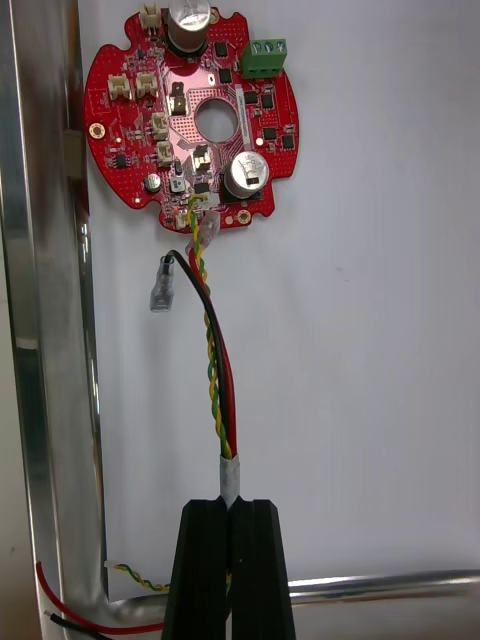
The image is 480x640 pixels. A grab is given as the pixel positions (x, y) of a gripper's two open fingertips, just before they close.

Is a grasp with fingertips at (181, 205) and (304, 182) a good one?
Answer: Yes

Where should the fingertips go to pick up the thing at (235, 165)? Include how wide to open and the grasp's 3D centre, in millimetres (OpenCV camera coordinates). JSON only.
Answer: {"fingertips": [[207, 148], [274, 210]], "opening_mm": 38, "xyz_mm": [4, -59, 167]}

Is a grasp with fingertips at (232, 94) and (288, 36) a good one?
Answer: Yes

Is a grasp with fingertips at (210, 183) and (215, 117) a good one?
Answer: No

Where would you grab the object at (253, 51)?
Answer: [[259, 26], [263, 101]]

